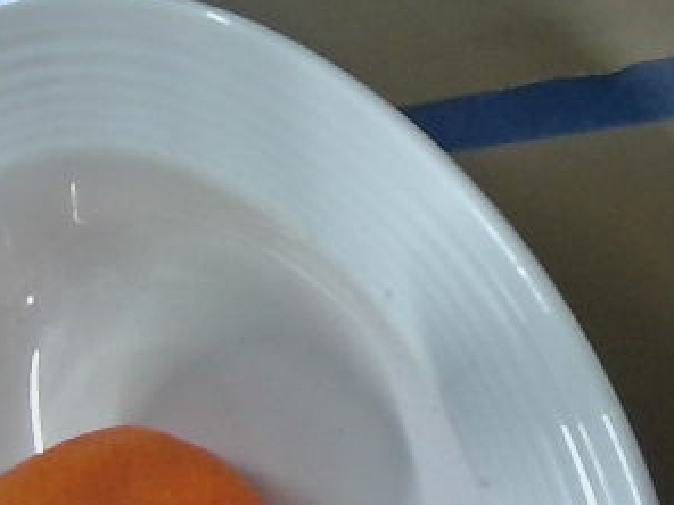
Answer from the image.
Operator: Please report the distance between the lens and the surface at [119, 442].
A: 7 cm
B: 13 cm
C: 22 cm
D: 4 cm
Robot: C
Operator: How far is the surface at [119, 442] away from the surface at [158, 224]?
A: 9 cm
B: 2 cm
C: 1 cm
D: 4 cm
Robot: D
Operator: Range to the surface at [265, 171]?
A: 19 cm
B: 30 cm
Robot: A
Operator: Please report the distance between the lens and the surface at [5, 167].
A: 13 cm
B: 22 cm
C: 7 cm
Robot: B
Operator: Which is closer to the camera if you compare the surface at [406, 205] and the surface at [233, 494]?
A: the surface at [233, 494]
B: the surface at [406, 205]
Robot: B
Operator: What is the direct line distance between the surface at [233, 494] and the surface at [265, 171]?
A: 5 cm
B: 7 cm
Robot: B
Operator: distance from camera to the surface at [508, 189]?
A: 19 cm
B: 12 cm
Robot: A
